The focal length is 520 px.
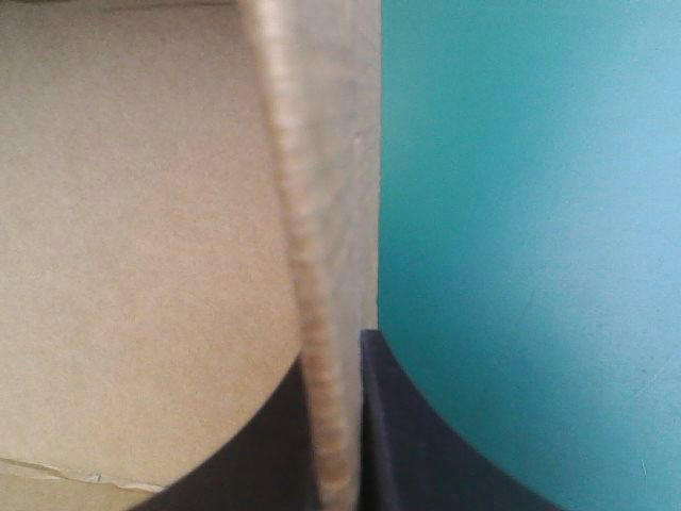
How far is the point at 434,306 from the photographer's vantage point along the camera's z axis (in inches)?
15.73

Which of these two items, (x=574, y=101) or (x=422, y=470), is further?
(x=574, y=101)

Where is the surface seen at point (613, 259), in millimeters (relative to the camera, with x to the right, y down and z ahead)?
(183, 19, 354)

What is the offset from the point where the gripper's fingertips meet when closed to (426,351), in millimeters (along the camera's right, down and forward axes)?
(63, 58, 270)

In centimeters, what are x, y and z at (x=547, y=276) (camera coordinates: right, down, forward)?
(14.5, 3.2, 36.9)

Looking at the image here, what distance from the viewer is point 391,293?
419mm

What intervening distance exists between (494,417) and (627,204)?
0.17 meters

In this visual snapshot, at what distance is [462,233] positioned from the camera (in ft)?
1.33

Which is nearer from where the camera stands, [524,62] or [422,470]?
[422,470]

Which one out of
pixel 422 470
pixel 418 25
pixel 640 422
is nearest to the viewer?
pixel 422 470

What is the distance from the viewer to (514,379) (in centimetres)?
35.9

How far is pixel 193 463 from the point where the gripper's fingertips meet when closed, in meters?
0.10

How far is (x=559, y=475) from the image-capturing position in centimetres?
33.2

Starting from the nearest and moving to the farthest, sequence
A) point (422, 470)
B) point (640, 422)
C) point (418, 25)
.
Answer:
1. point (422, 470)
2. point (640, 422)
3. point (418, 25)

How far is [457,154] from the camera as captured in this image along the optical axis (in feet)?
1.41

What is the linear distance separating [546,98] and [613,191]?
0.298 feet

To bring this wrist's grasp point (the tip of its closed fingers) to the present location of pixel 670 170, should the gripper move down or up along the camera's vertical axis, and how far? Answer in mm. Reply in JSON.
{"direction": "up", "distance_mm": 72}

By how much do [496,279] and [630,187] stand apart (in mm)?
109

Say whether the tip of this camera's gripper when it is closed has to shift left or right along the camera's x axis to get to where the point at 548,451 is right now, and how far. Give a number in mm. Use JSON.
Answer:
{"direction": "right", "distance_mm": 132}

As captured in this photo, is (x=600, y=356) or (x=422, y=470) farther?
(x=600, y=356)

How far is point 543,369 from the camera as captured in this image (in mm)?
353

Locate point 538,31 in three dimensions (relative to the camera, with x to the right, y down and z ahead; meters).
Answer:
(0.162, -0.162, 0.430)

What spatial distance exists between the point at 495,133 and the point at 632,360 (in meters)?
0.19

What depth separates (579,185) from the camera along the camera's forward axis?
379mm

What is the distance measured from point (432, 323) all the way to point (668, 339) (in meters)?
0.15

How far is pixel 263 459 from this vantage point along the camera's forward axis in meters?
0.07

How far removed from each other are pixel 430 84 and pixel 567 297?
0.21 metres
